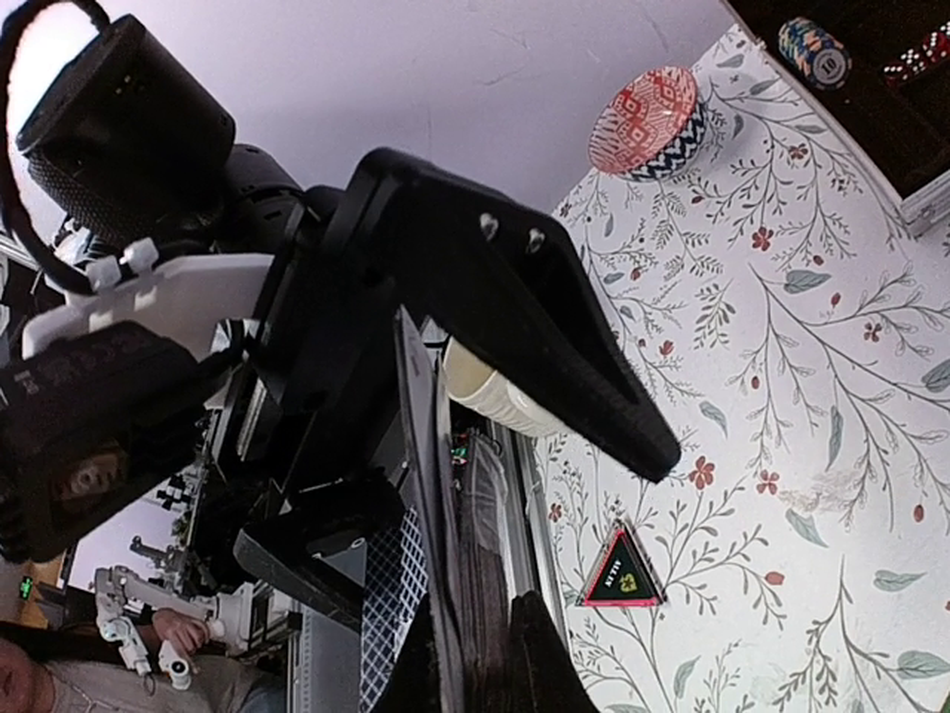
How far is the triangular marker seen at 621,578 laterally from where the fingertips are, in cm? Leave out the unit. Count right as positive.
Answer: 9.3
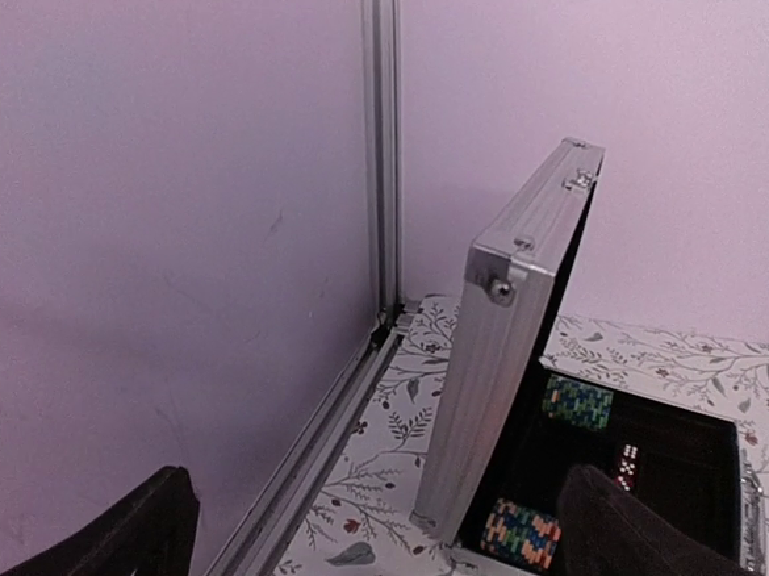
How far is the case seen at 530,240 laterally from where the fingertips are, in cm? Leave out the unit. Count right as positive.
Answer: 5.5
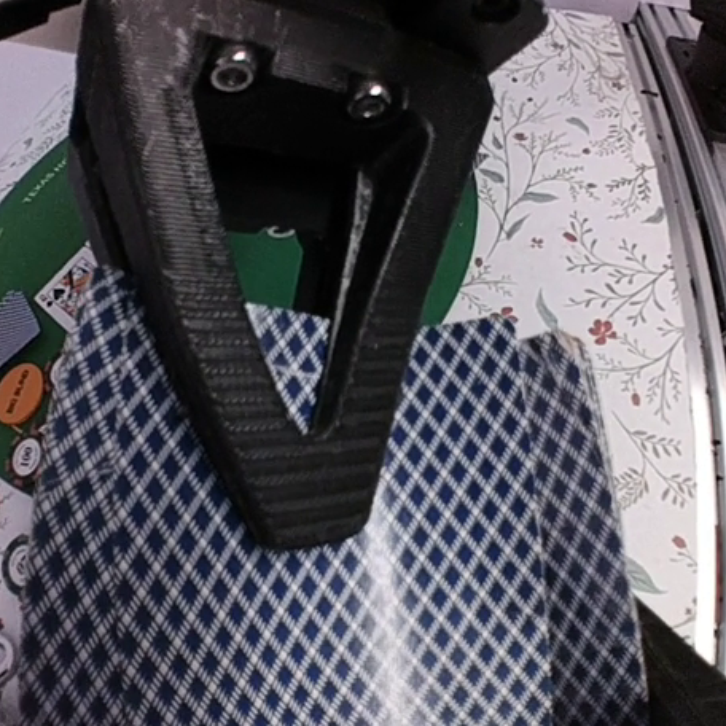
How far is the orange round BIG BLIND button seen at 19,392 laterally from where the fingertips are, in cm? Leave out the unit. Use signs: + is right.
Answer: -27.9
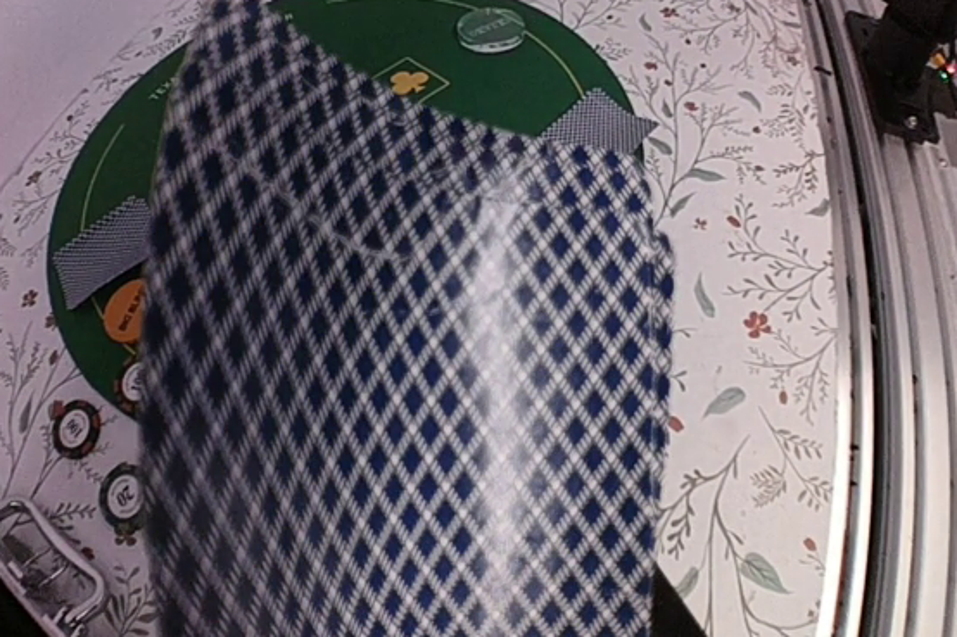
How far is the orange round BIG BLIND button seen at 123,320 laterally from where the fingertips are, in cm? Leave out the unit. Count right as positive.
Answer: -25.1
